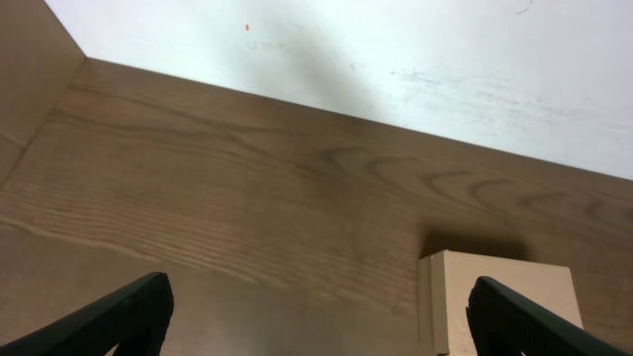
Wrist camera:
**How much distance separates the camera from pixel [136, 337]? (in centimetres) Digits only.**
8.2

**distance pixel [41, 95] and pixel [385, 209]
(in centimetres) Digits only.**
66.1

**Give an estimate of the distance between pixel [136, 337] and pixel [403, 226]. (in centimetres) Digits only.**
54.0

**pixel [447, 283] further than 30 centimetres from cam**
Yes.

**Tell me the distance from the viewpoint to pixel [403, 226]. (in centimetres) Digits only.**
58.2

**Which of the two, pixel [385, 209] or pixel [481, 62], is further from the camera?**
pixel [385, 209]

**So is pixel [41, 95] further from the camera than 26 centimetres, would you say?**
Yes.

**Estimate the distance from the camera to pixel [371, 62]. (in centimetres) Digits only.**
52.4

